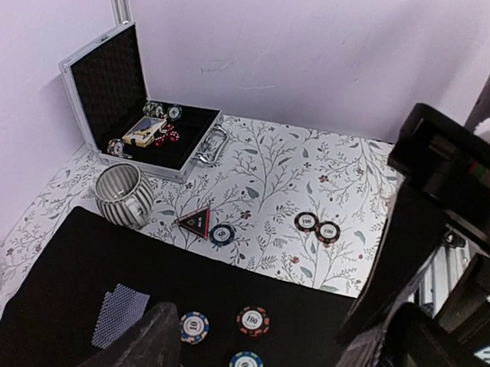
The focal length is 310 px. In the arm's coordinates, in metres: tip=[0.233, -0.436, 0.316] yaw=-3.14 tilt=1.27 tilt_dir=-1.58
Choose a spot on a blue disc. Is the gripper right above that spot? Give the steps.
Blue disc: pixel (221, 234)
Going straight down, the gripper lands: below the image
Gap right in the image: about -0.090 m
Gap up in the image: about 0.235 m
Image right, in the arm's axes = (cos(yaw), sin(yaw)) = (cos(-3.14), sin(-3.14)) = (-1.000, -0.002)
Image up, in the arm's axes = (-sin(yaw), cos(yaw)) = (0.002, -1.000)
Move = gap right * image right + gap up * image up = -0.090 * (-1.000, -0.002) + 0.235 * (0.002, -1.000) = (0.090, -0.235) m
Goal = tip + move = (0.233, -0.436) + (0.090, -0.235) = (0.323, -0.671) m
Length of the move = sqrt(0.090^2 + (-0.235)^2) = 0.252 m
Lined up (within 0.02 m)? 0.252 >= 0.02, so no
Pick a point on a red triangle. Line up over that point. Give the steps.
Red triangle: pixel (195, 222)
Going straight down, the gripper lands: below the image
Gap right in the image: about -0.137 m
Gap up in the image: about 0.255 m
Image right, in the arm's axes = (cos(yaw), sin(yaw)) = (cos(-3.14), sin(-3.14)) = (-1.000, -0.002)
Image up, in the arm's axes = (-sin(yaw), cos(yaw)) = (0.002, -1.000)
Move = gap right * image right + gap up * image up = -0.137 * (-1.000, -0.002) + 0.255 * (0.002, -1.000) = (0.138, -0.255) m
Goal = tip + move = (0.233, -0.436) + (0.138, -0.255) = (0.371, -0.691) m
Length of the move = sqrt(0.138^2 + (-0.255)^2) = 0.290 m
Lined up already (within 0.02 m)? 0.290 >= 0.02, so no
